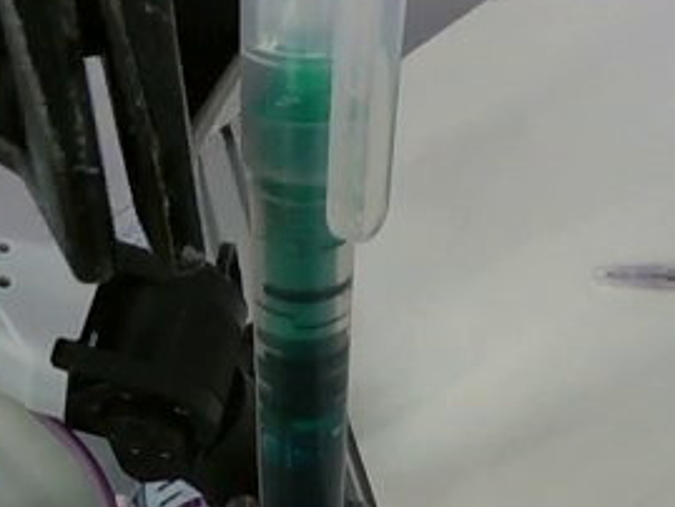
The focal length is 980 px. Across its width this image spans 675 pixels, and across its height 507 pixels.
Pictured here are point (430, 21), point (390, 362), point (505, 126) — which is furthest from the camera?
point (430, 21)

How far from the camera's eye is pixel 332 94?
79 millimetres

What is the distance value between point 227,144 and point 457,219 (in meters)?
0.232

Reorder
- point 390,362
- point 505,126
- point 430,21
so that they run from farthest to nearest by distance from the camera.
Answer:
1. point 430,21
2. point 505,126
3. point 390,362

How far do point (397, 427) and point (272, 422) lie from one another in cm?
40.1

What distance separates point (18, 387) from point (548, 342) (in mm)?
246

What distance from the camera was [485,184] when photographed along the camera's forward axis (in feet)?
1.851

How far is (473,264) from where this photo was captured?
533 millimetres

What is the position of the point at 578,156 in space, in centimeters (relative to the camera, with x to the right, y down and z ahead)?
(12.9, -5.0, 53.8)

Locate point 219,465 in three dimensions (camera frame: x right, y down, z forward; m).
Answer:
(-0.056, 0.101, 0.460)

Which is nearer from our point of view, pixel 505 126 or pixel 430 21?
pixel 505 126

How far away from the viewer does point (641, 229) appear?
0.486 meters

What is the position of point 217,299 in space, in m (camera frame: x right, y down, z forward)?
(-0.054, 0.021, 0.443)

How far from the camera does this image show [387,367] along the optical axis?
521mm

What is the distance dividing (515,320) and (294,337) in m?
0.412

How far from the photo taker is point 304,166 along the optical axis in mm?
83

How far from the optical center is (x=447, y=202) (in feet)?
1.878

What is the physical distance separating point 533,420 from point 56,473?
1.063ft

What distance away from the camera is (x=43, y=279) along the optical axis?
0.414 meters

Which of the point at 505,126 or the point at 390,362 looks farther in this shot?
the point at 505,126

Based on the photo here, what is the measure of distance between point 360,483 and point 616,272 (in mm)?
162

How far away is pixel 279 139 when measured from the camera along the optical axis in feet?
0.267
